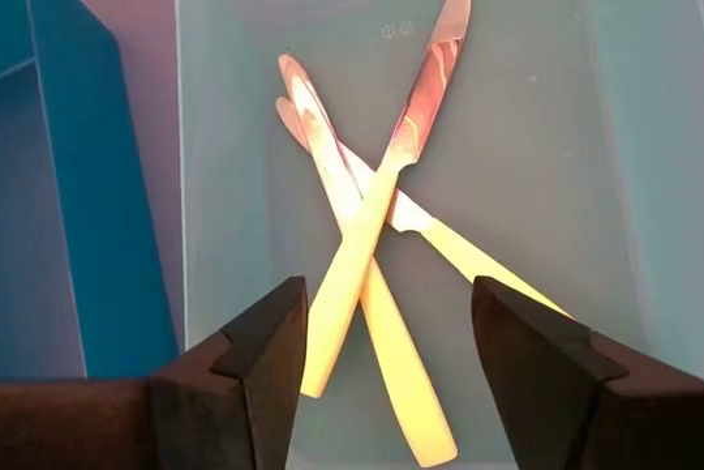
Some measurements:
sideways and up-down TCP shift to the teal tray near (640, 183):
Right 4.7 in, then up 0.4 in
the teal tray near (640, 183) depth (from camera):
7.4 in
